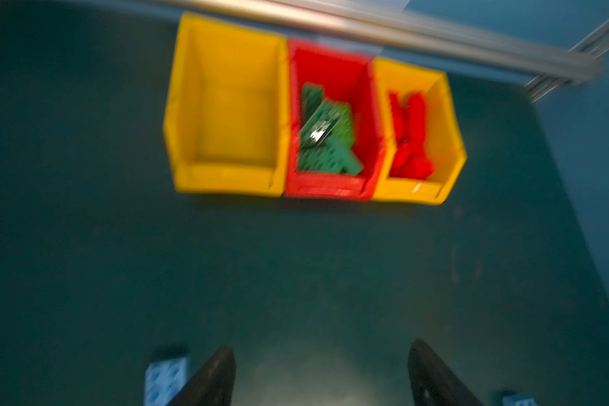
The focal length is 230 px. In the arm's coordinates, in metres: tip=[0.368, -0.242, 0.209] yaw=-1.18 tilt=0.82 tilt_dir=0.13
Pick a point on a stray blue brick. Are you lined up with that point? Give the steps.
Stray blue brick: at (165, 373)
Where the gripper would land if lowered vertically: (268, 320)
Error right in the picture ≈ -0.098 m
Error up in the picture ≈ -0.040 m
Picture right, in the arm's axes = (cos(yaw), sin(yaw)) = (cos(-1.18), sin(-1.18)) = (0.381, -0.925)
Picture up, in the arm's axes = (-sin(yaw), cos(yaw)) = (0.925, 0.381)
Move = error right * picture right + error up * picture up = -0.098 * (0.381, -0.925) + (-0.040) * (0.925, 0.381) = (-0.074, 0.075) m
New position = tip + move = (0.368, -0.242) + (-0.074, 0.075) = (0.294, -0.167) m
Distance to move = sqrt((-0.074)^2 + 0.075^2) = 0.105 m
Lined up (within 0.02 m)? 0.105 >= 0.02, so no
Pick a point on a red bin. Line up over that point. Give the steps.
Red bin: at (339, 70)
Where the gripper would land if lowered vertically: (268, 320)
Error right in the picture ≈ 0.074 m
Error up in the picture ≈ 0.309 m
Picture right, in the arm's axes = (cos(yaw), sin(yaw)) = (cos(-1.18), sin(-1.18)) = (0.381, -0.925)
Picture up, in the arm's axes = (-sin(yaw), cos(yaw)) = (0.925, 0.381)
Move = error right * picture right + error up * picture up = 0.074 * (0.381, -0.925) + 0.309 * (0.925, 0.381) = (0.314, 0.049) m
New position = tip + move = (0.368, -0.242) + (0.314, 0.049) = (0.682, -0.193) m
Distance to move = sqrt(0.314^2 + 0.049^2) = 0.318 m
Lined up before the move (within 0.02 m)? 0.318 >= 0.02, so no
